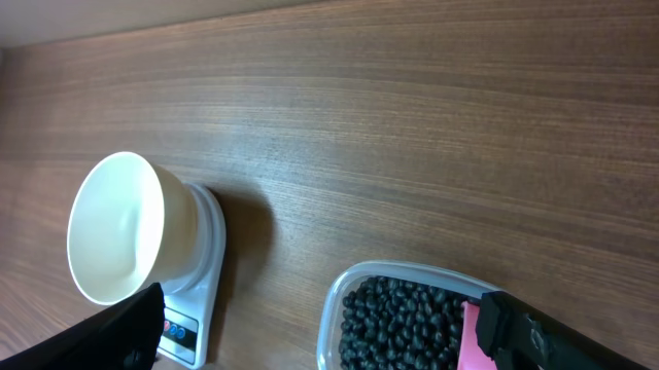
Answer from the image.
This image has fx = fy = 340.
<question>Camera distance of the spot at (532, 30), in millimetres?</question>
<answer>304 mm.</answer>
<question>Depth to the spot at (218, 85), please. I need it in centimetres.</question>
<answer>47.1 cm.</answer>
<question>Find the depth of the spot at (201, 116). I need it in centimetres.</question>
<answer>47.6 cm.</answer>
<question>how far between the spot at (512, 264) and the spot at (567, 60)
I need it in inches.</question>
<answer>7.3 in.</answer>
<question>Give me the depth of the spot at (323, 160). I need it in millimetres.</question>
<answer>378 mm.</answer>
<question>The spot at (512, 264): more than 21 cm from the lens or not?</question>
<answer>Yep.</answer>
